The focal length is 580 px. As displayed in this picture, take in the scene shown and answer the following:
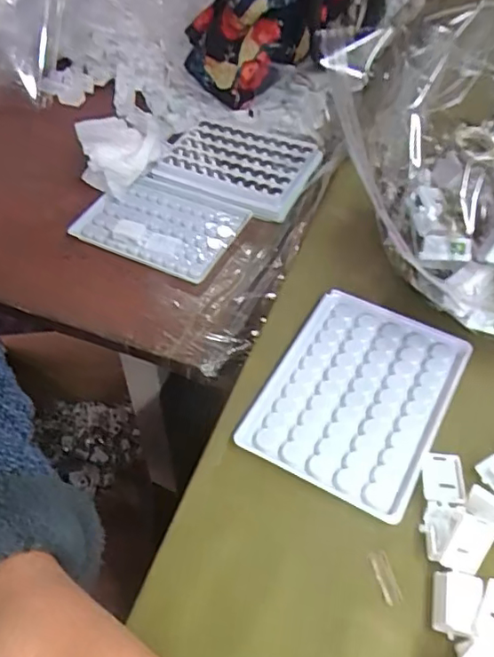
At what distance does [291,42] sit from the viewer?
0.56 m

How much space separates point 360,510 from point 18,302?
29.8 cm

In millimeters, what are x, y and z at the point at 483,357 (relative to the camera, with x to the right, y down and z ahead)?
(141, 17, 353)

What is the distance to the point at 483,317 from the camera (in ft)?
1.02

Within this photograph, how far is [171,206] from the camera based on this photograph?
19.85 inches

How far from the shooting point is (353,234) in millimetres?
440

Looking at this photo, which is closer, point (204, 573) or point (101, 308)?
point (204, 573)

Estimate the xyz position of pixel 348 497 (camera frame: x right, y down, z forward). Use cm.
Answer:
(5.2, 8.7, 29.7)

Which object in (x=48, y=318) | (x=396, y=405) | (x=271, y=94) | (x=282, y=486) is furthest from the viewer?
(x=271, y=94)

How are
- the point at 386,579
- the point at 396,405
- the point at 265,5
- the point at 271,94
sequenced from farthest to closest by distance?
the point at 271,94 → the point at 265,5 → the point at 396,405 → the point at 386,579

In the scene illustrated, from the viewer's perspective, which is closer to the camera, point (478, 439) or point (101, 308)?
point (478, 439)

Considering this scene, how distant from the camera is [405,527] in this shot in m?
0.29

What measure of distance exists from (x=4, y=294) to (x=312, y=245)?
24.1cm

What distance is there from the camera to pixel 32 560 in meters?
0.23

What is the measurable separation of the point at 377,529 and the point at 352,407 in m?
0.07

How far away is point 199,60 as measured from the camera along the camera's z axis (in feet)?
1.82

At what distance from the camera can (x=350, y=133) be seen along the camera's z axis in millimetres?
325

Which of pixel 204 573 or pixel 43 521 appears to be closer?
pixel 43 521

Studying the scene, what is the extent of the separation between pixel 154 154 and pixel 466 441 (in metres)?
0.34

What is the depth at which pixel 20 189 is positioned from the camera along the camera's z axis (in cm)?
53.1

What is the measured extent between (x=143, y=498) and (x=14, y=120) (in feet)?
2.05

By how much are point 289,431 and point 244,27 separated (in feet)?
1.20

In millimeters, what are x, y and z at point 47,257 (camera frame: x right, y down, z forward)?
(-162, -57, 469)
